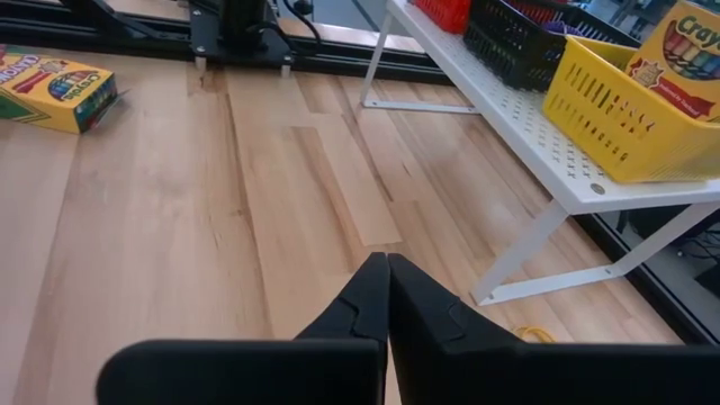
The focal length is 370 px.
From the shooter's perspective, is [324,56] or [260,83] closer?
[260,83]

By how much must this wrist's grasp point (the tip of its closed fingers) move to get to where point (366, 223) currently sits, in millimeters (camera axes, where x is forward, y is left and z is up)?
(243, 1, 1)

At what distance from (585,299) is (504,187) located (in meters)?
0.159

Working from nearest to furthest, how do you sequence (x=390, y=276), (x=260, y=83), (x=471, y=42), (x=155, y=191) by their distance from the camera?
(x=390, y=276), (x=155, y=191), (x=471, y=42), (x=260, y=83)

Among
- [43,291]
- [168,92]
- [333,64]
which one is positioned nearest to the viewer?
[43,291]

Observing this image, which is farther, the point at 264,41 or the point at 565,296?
the point at 264,41

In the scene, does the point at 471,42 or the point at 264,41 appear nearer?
the point at 471,42

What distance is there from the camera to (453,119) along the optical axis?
54.7 cm

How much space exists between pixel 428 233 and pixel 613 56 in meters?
0.213

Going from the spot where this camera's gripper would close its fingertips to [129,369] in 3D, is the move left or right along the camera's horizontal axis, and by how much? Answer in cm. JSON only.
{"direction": "left", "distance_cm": 3.2}

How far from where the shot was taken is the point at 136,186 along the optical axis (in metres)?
0.308

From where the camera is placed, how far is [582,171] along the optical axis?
0.813 feet

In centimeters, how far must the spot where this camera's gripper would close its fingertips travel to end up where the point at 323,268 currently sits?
20.0

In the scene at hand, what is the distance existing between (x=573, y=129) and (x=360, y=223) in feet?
0.628

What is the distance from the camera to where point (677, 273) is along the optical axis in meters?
1.925

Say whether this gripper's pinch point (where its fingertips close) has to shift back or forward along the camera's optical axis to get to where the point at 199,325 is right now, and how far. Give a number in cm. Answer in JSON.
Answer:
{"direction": "forward", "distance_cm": 13.5}

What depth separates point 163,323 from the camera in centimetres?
23.9

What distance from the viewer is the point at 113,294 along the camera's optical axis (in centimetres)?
24.2

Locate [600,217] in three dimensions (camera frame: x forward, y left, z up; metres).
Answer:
(0.434, -0.292, -0.015)

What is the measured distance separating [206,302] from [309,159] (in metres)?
0.189

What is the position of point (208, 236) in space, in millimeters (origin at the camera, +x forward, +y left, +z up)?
(293, 119, -25)

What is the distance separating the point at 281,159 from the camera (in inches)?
15.03

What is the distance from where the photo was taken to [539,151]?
9.84 inches

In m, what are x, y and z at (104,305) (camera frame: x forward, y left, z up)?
(0.236, 0.165, -0.065)

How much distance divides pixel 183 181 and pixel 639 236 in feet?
1.617

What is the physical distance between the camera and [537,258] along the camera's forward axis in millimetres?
383

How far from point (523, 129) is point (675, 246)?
2.530m
